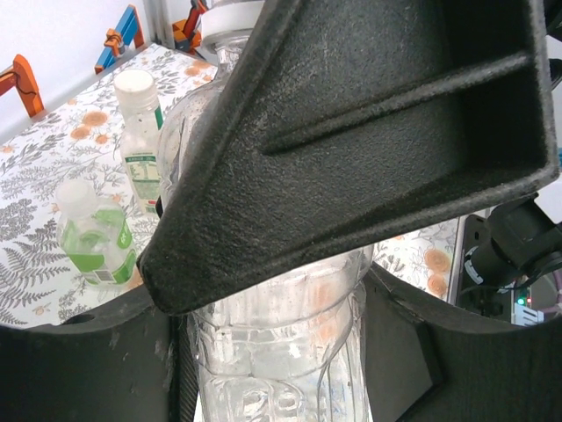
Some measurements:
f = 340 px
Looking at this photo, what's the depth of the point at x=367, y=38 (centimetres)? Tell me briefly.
6.1 cm.
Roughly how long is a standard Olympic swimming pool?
An Olympic swimming pool is 50 metres long.
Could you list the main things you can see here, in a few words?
Clear bottles, black gripper, patterned tablecloth, orange clamps
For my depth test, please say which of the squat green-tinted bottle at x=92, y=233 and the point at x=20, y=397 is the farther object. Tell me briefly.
I'd go with the squat green-tinted bottle at x=92, y=233.
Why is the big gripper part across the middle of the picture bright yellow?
It isn't yellow; that gripper part is black.
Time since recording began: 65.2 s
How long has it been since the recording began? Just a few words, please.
65.2 seconds
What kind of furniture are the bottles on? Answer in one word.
Table
